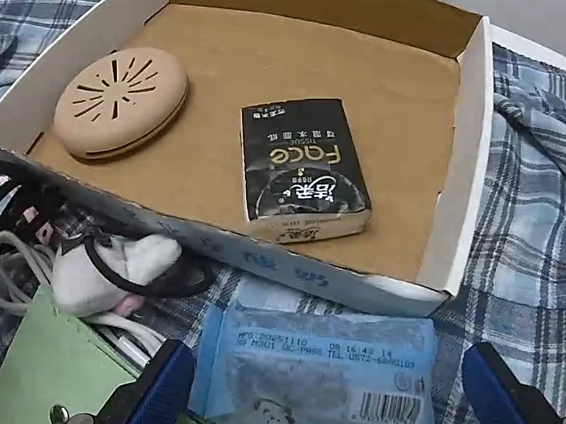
(1) To approach the round beige disc seen at 120,107 from the side facing the black tissue pack seen at 303,171, do I come in from the right or left, in the camera view?
1. left
2. right
Solution: 2
(2) Would pushing the black tissue pack seen at 303,171 to the left, as seen from the camera, move it toward the white sock seen at 81,281?
1. no
2. yes
Solution: 2
(3) To slide the white sock seen at 81,281 horizontally in the image until it touches the blue tissue packet seen at 321,386, which way does the white sock seen at 81,281 move, right or left?
1. right
2. left
Solution: 1
(4) If you rotated this photo by 180 degrees, would the blue tissue packet seen at 321,386 be the lower of the two, compared with the white sock seen at 81,281?
1. no
2. yes
Solution: 1
